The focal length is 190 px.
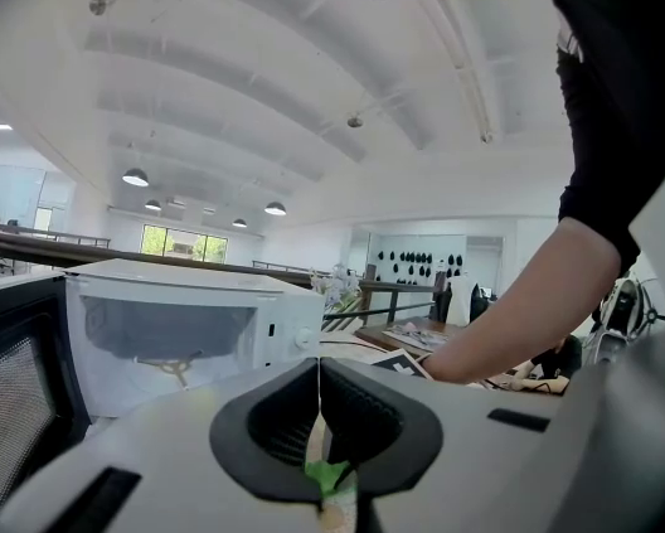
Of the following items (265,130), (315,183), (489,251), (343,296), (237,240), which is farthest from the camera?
(237,240)

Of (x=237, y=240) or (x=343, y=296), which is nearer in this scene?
(x=343, y=296)

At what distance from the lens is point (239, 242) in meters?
5.382

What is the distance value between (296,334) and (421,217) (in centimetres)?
330.8

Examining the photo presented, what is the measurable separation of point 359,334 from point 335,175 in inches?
164.63

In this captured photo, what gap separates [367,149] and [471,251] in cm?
314.4

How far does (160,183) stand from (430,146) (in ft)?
20.829

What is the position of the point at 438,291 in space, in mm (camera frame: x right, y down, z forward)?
(1097, 256, 1838)

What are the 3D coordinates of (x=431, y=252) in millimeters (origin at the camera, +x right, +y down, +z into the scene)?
(2435, -342, 4455)

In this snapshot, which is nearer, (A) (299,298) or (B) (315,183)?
(A) (299,298)

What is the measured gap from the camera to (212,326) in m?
0.418

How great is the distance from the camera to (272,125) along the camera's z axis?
2886 millimetres

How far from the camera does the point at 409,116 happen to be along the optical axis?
7.967 feet

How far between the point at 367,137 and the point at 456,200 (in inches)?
75.06

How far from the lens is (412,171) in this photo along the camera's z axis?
3.178m

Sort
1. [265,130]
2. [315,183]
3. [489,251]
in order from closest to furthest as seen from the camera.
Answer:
[265,130], [489,251], [315,183]

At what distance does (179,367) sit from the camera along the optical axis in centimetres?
31.3

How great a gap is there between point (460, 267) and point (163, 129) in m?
6.799

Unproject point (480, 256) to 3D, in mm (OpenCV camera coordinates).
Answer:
(3263, -225, 3676)

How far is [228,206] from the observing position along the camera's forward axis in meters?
5.144

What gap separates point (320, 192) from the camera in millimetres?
4605

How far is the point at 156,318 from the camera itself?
34.8 cm

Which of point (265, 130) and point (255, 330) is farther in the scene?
point (265, 130)
